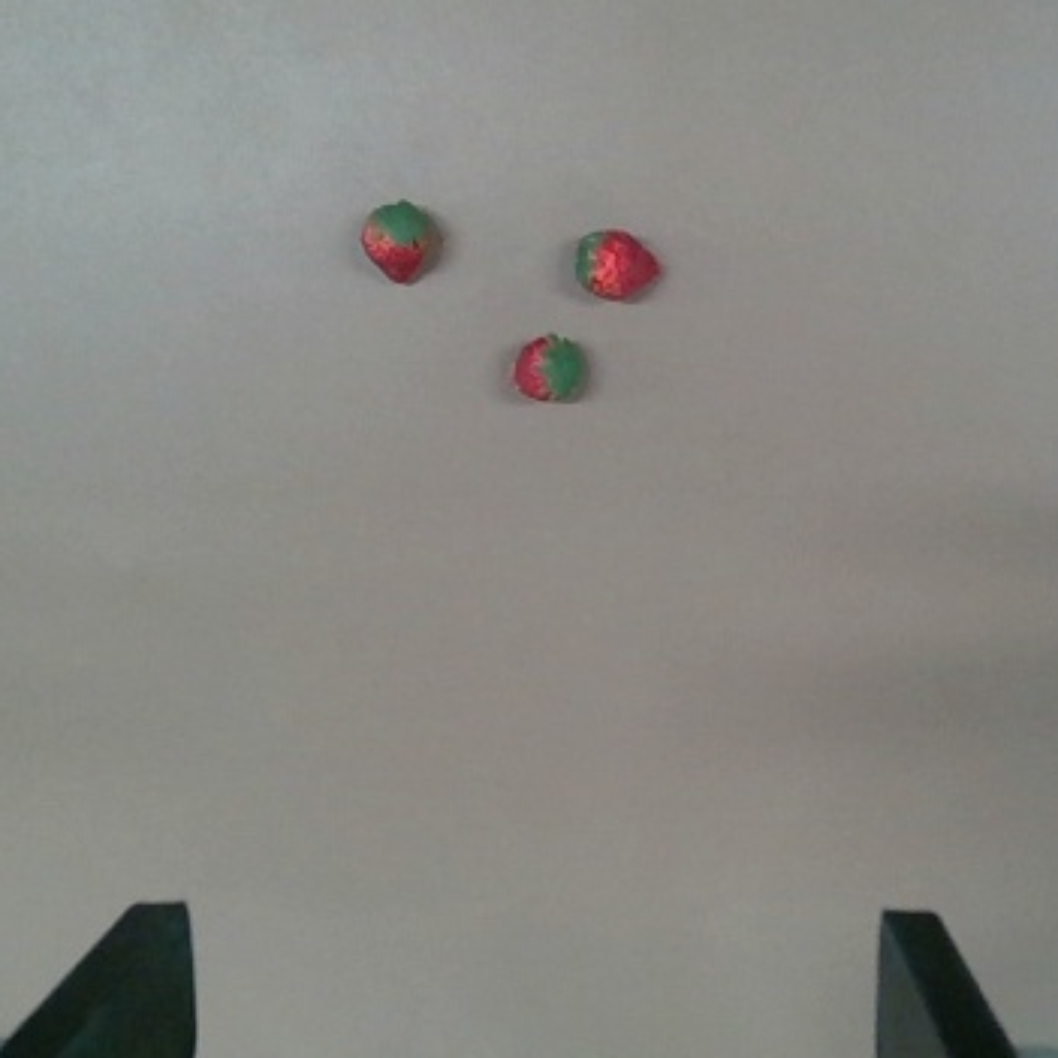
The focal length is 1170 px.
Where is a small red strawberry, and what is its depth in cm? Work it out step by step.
Pixel: (613, 263)
Endpoints: (585, 237), (638, 290)
Apparent size = √((638 - 585)² + (290 - 237)²) = 75 px
Actual size ≈ 3.5 cm
Depth = focal length · actual size / apparent size = 1170 · 3.5 / 75 = 54.6 cm
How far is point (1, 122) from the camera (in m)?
0.56
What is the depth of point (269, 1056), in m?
0.68
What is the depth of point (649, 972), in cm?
65.8
